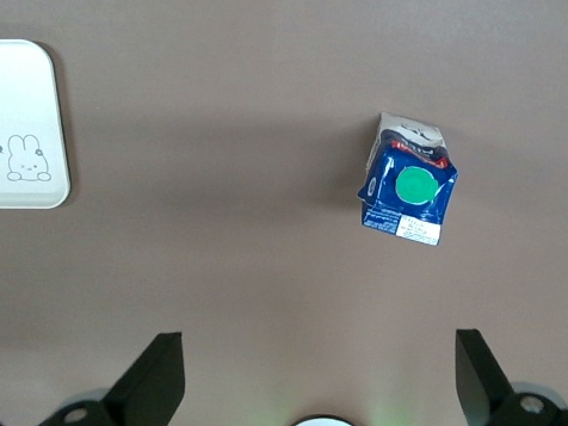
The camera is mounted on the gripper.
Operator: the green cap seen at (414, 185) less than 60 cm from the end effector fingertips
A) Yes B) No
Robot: A) Yes
